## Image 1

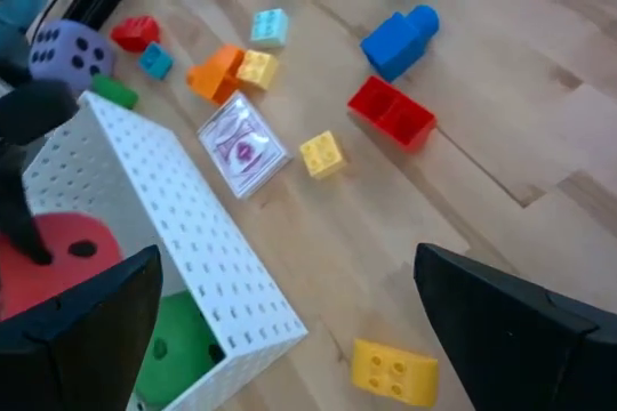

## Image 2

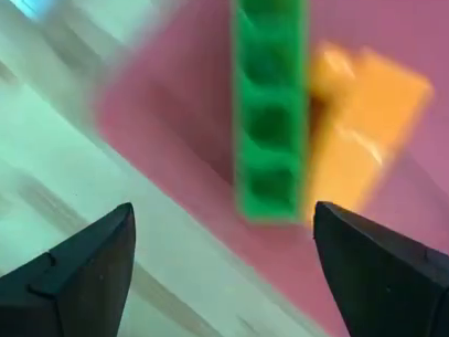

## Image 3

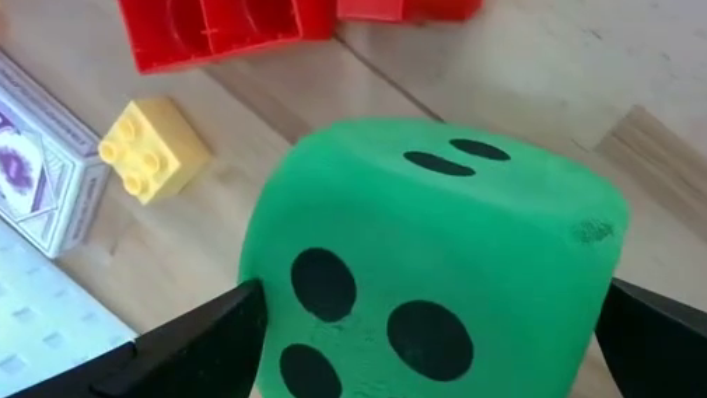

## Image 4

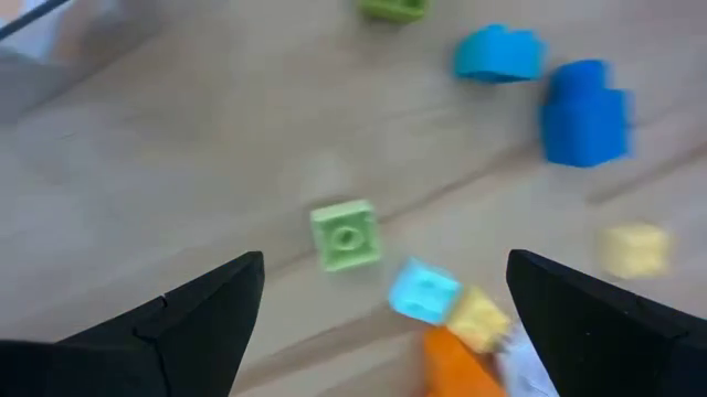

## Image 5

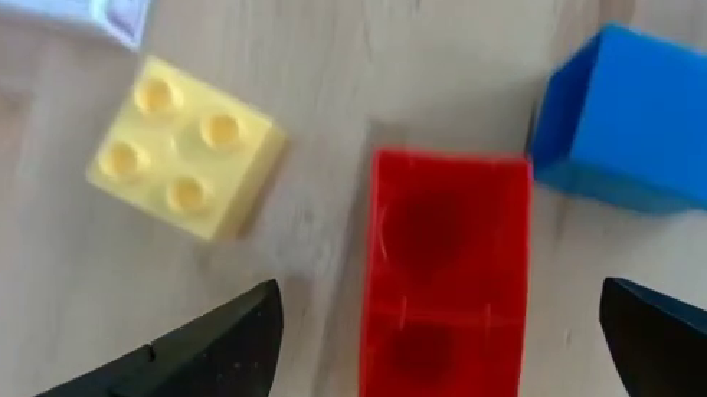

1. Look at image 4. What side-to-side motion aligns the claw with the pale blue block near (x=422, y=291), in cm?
3.0 cm to the right.
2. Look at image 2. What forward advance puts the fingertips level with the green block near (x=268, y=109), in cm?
8.0 cm.
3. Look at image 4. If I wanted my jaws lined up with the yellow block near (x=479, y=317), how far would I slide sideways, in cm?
6.9 cm to the right.
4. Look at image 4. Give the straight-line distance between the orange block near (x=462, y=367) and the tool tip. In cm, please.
15.4 cm.
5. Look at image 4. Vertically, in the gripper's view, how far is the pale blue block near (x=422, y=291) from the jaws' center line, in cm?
7.1 cm down.
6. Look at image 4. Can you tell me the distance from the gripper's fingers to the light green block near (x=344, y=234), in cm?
9.1 cm.
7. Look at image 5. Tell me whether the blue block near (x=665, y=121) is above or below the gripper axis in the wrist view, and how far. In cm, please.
4.2 cm up.
